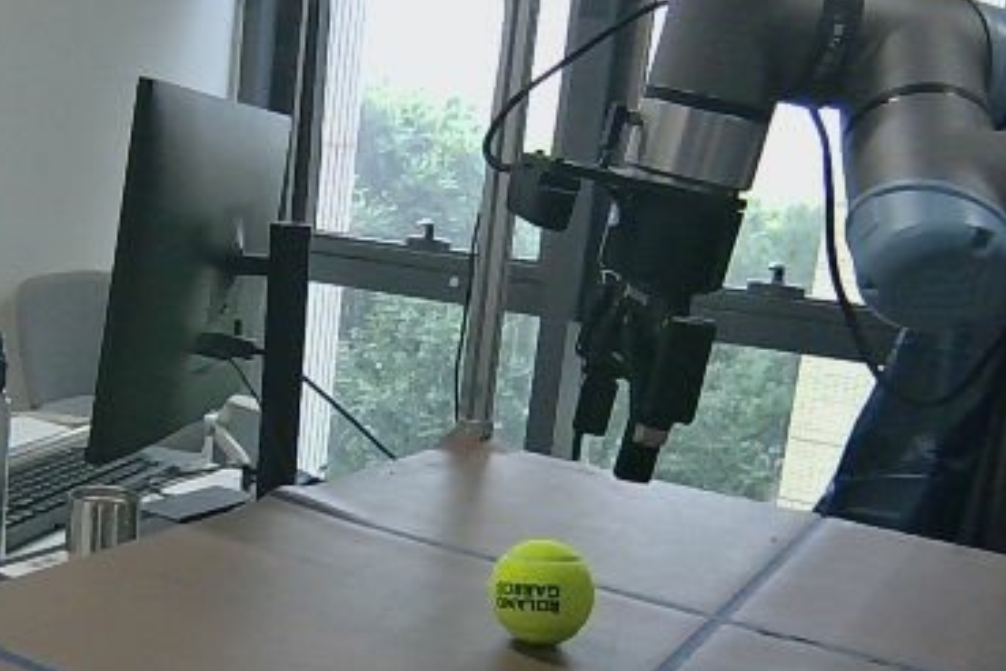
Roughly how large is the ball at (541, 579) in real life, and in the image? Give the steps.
Actual size: about 6.6 cm
Edge pixels: (541, 541), (541, 645)
Size in pixels = 645 - 541 = 104 px
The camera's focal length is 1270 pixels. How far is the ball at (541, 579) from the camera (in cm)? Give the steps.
Depth = focal length * actual size / size in pixels = 1270 * 6.6 / 104 = 80.6 cm
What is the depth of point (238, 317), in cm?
132.2
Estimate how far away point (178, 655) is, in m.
0.753
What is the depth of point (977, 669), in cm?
86.5
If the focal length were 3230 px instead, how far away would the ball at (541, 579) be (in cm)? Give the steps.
Depth = focal length * actual size / size in pixels = 3230 * 6.6 / 104 = 205.0 cm
